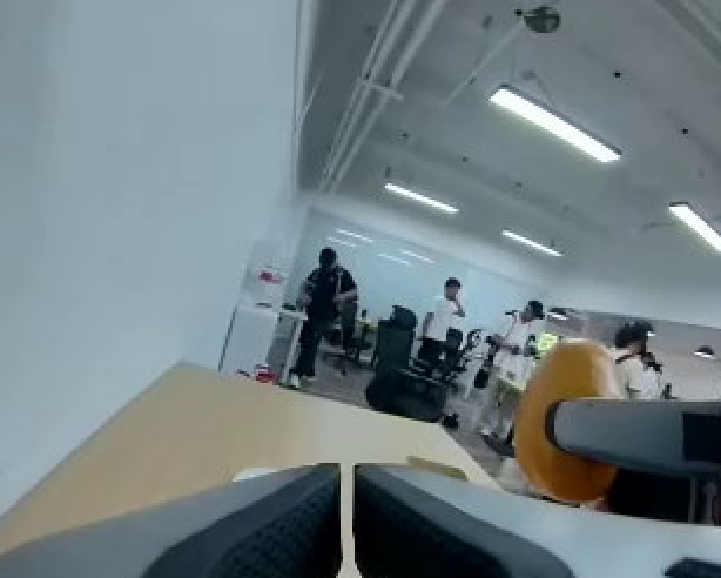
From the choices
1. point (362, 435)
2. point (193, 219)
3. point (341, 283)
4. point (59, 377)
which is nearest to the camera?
point (59, 377)

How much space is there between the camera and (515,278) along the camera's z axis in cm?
471.4

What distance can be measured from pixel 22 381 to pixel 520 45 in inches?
136.07

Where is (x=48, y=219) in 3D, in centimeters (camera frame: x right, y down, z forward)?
(-34.5, -7.9, 30.8)

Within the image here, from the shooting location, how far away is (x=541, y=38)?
230.3cm

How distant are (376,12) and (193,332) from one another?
9.048 ft

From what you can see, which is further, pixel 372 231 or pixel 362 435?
pixel 372 231

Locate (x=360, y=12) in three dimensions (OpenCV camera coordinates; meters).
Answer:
(0.029, -2.238, 2.461)

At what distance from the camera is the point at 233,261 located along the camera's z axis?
5.427 feet

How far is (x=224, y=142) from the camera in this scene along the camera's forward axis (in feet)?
2.946

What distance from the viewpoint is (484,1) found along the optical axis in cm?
212.1

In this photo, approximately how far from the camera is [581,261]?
4.825 meters

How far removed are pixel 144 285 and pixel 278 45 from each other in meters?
0.947

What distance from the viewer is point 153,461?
21.02 inches

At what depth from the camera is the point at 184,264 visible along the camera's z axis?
88.5 cm

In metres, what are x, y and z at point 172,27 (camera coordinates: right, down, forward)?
(-0.272, -0.392, 0.415)

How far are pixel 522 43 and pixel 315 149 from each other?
104.89 inches

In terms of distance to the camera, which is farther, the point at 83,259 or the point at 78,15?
the point at 83,259

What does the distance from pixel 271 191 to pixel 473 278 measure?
3.232 meters

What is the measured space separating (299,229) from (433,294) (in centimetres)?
193.4

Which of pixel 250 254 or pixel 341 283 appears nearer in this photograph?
pixel 250 254

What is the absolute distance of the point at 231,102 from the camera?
0.828 metres

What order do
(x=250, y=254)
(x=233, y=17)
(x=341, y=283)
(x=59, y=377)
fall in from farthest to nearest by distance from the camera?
(x=341, y=283)
(x=250, y=254)
(x=233, y=17)
(x=59, y=377)
